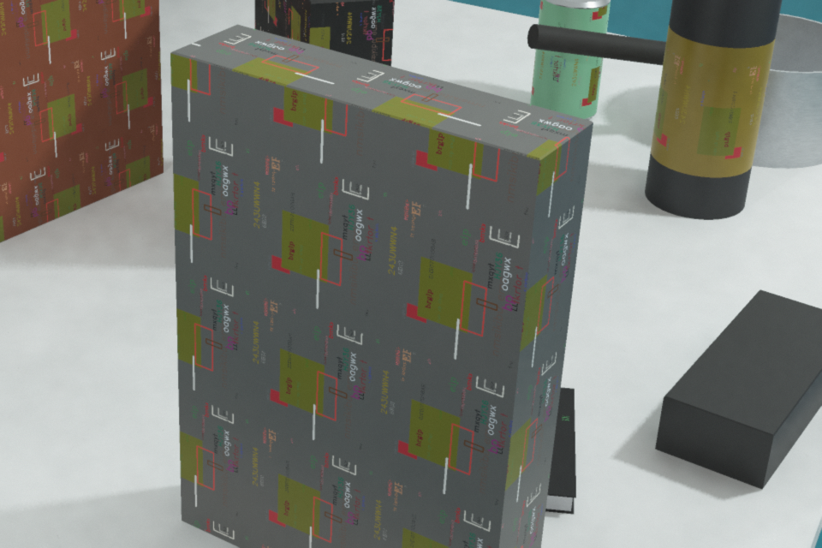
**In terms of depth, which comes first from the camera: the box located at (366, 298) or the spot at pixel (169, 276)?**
box located at (366, 298)

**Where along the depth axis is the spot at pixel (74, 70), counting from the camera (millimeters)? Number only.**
1166

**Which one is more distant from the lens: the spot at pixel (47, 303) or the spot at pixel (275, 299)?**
spot at pixel (47, 303)

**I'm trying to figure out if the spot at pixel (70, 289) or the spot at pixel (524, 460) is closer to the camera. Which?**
spot at pixel (524, 460)

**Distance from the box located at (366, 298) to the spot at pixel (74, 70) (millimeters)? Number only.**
530

